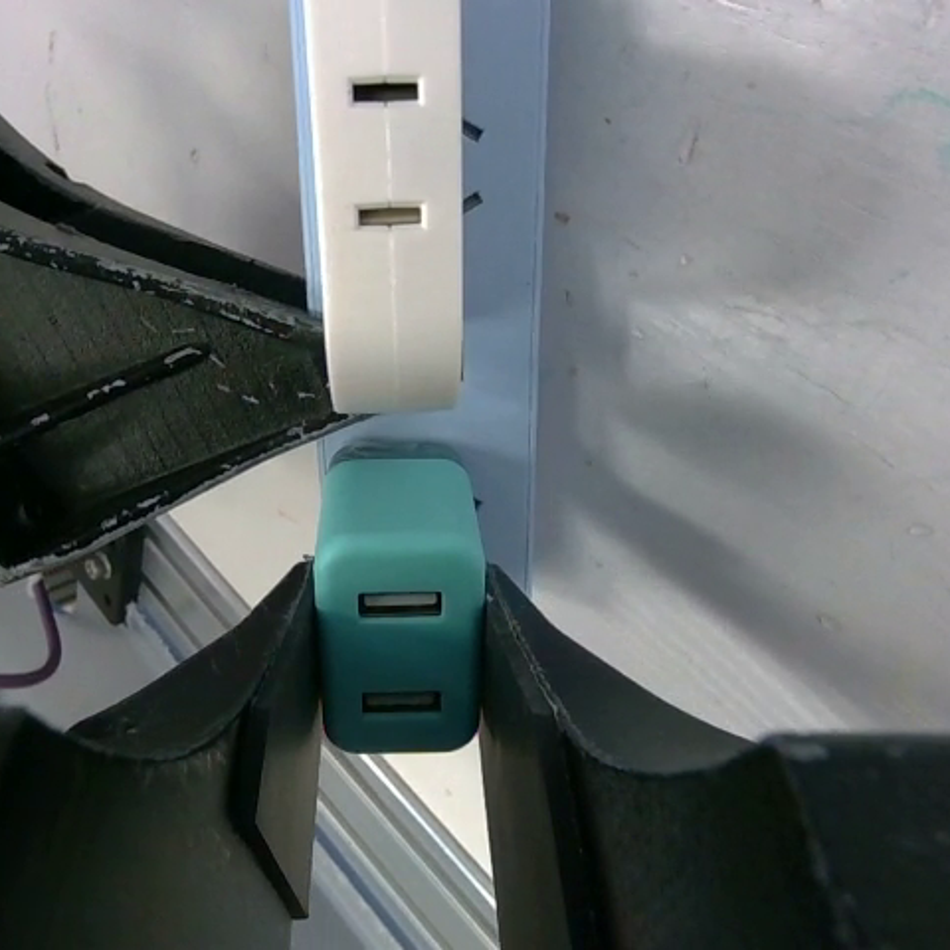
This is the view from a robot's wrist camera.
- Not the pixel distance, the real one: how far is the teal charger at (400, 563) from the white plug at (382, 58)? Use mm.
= 69
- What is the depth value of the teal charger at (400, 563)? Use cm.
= 11.9
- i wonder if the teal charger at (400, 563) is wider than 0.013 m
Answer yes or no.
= Yes
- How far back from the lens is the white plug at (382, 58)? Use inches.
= 3.8
